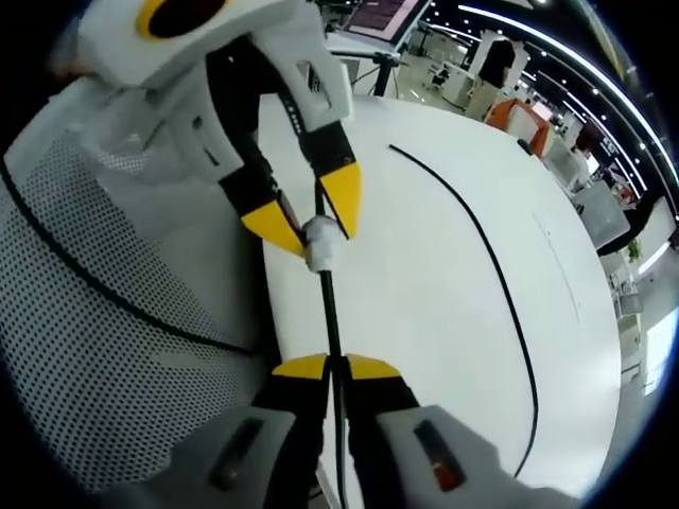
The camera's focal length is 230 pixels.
How far back is the spot at pixel <466, 258> relative to the spot at pixel <305, 274>, as seen by the camera in meters? Reply in plain English.
Answer:
Just about 0.046 m.
How far back is the spot at pixel <288, 123> relative to the spot at pixel <417, 371>, as seen by the camera in meters? Reply in plain English.
Answer:
Just about 0.167 m.
How far back is the spot at pixel <366, 187> relative to the spot at pixel <290, 244>, as seen by the camera in meters? Reply in plain English.
Answer:
Just about 0.170 m.
Find the distance between the spot at pixel <307, 234> and the camera. Use meters. Reply in plain English.
Answer:
It's roughly 0.126 m from the lens.
what's the real distance the spot at pixel <466, 258> to the spot at pixel <366, 187>
Use meters. Reply in plain English.
Answer:
Best guess: 0.167 m.
